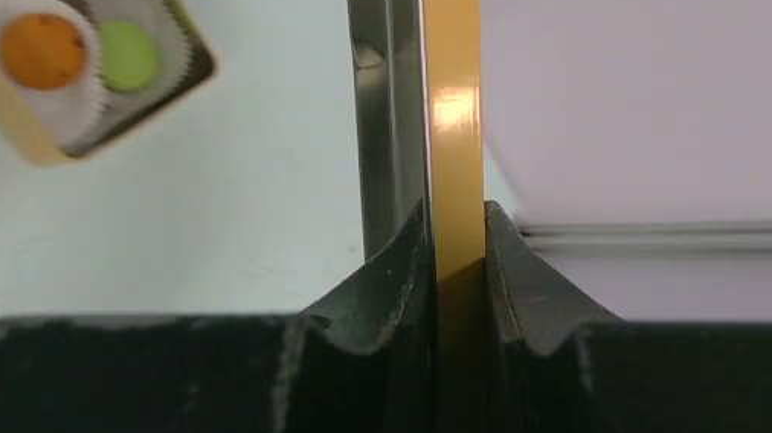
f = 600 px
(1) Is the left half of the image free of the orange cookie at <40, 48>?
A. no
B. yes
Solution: A
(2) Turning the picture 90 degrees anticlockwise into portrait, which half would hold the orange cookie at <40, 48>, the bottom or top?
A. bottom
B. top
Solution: A
